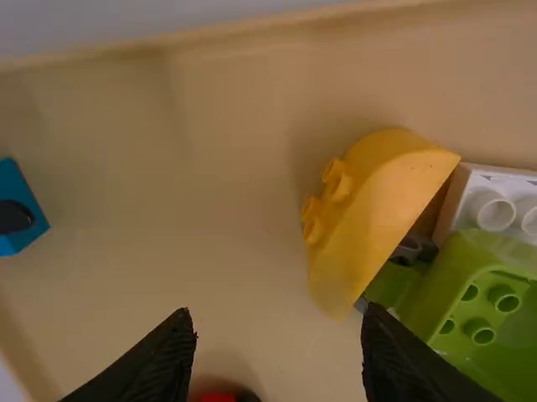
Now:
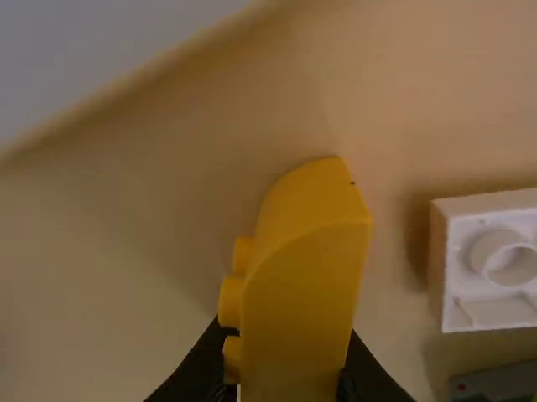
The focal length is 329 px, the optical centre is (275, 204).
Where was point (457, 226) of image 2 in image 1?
[474, 178]
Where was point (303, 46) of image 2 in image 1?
[420, 35]
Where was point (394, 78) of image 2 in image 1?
[465, 75]
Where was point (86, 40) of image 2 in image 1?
out of view
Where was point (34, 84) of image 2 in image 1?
out of view
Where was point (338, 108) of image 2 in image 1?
[424, 83]
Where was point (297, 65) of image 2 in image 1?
[411, 46]
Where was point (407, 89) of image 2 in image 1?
[469, 84]
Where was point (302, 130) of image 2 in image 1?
[396, 90]
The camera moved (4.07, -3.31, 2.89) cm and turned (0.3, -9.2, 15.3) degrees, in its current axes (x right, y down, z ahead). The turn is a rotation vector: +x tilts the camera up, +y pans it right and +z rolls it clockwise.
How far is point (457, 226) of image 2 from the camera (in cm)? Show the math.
Same point in image 1: (474, 178)
Lens distortion: small
With the camera's turn undone = (474, 178) rotated by (-0.3, 9.2, -15.3) degrees = (538, 111)
Shift in y = 111 - 226 = -115 px
Pixels from centre = 111 - 204 = -93 px
Depth = (focal length × move down - pixels from centre × move ahead) / shift = (329 × (-3.31) - (-93) × 2.89) / (-115) = (-1088.99 - (-268.77)) / (-115) = -820.22 / (-115) = 7.1 cm
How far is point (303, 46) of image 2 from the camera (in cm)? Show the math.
Same point in image 1: (420, 35)
Lens distortion: small
With the camera's turn undone = (420, 35) rotated by (-0.3, 9.2, -15.3) degrees = (432, -18)
Shift in x = 432 - 303 = 129 px
Pixels from centre = 432 - 275 = 157 px
Depth = (focal length × move right - pixels from centre × move ahead) / shift = (329 × 4.07 - 157 × 2.89) / 129 = (1339.03 - 453.73) / 129 = 885.3 / 129 = 6.9 cm
